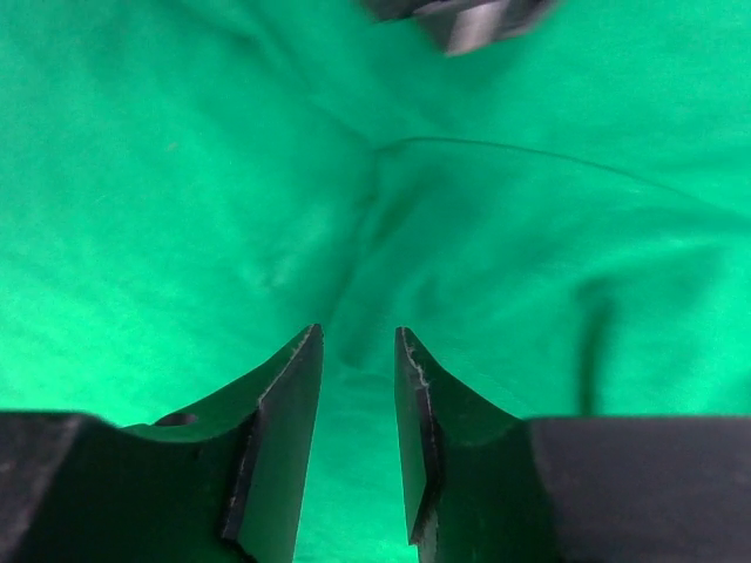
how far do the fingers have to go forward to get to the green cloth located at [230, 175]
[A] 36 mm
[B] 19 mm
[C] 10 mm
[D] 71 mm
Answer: [D]
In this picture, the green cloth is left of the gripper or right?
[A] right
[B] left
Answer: [B]
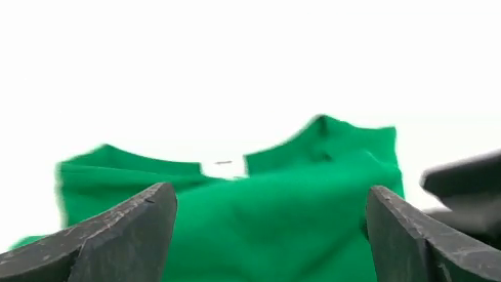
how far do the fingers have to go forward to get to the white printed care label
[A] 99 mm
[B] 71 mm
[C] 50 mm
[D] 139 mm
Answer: [A]
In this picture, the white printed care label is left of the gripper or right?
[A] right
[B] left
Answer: [B]
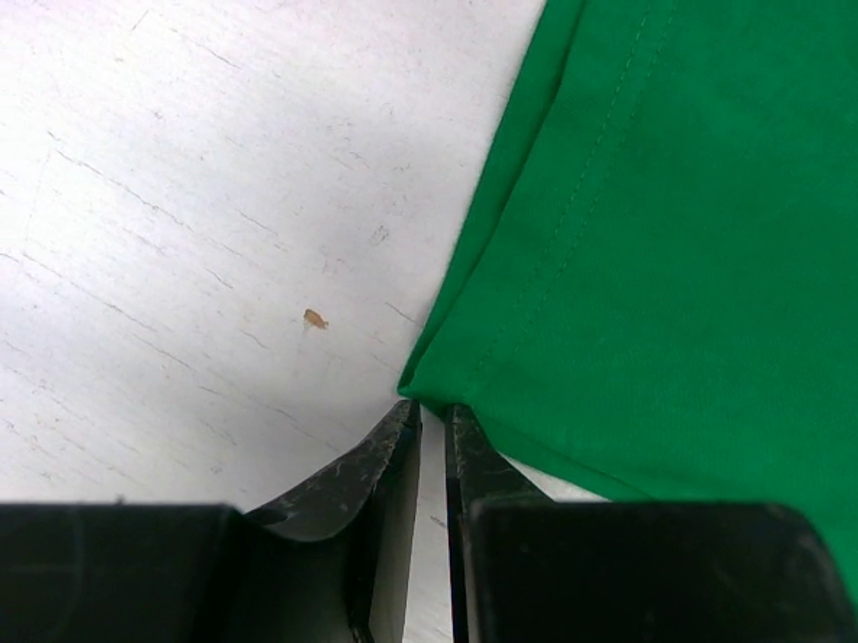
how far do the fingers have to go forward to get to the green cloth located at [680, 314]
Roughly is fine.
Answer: 18 mm
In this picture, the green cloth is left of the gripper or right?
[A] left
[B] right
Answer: [B]
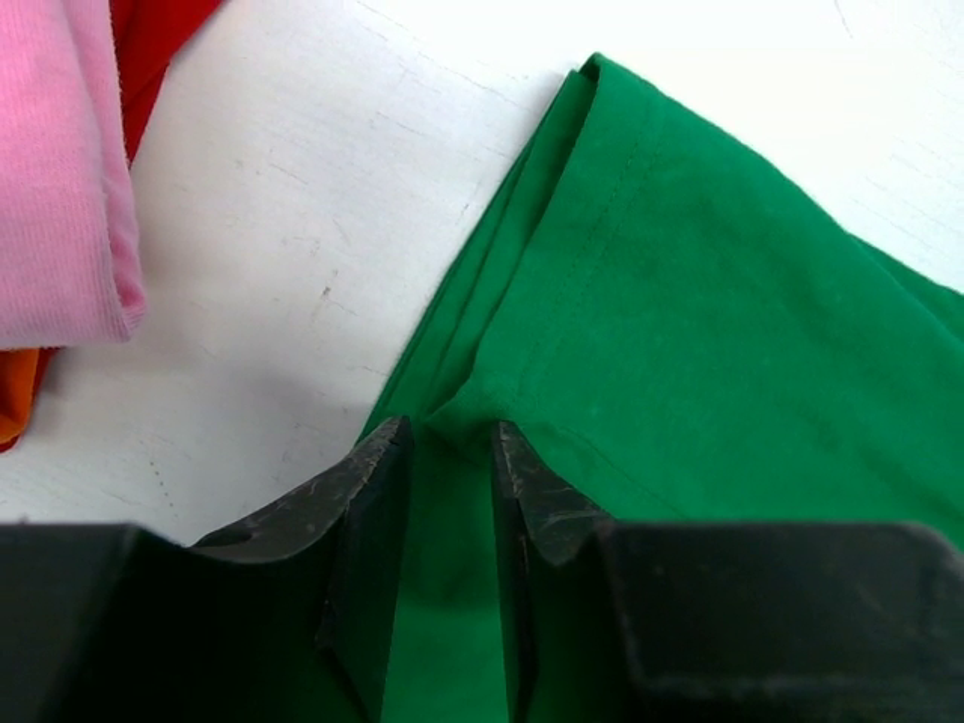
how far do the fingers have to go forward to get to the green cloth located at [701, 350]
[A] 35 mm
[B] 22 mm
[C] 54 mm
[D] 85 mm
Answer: [A]
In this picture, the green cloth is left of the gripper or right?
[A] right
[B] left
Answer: [A]
